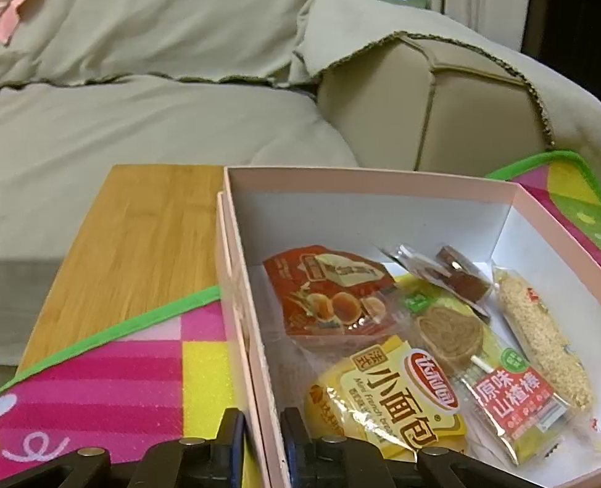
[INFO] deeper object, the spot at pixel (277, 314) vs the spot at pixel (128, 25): The spot at pixel (128, 25).
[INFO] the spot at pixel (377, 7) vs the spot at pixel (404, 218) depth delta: 34.8 centimetres.
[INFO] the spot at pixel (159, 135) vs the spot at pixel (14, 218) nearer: The spot at pixel (14, 218).
